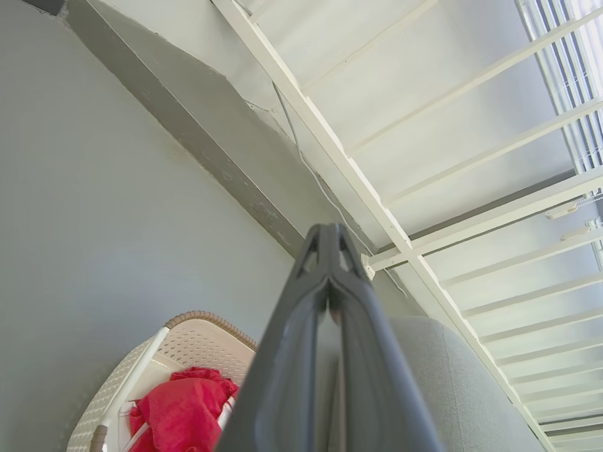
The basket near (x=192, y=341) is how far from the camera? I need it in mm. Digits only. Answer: 483
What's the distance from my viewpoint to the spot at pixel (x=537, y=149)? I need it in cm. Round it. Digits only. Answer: 93
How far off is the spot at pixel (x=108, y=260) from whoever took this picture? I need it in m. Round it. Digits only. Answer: 0.49
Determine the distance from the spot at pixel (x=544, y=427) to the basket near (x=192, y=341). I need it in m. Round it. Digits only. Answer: 1.88
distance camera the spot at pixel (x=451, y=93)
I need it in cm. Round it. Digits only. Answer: 66
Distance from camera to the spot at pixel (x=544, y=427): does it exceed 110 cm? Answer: Yes
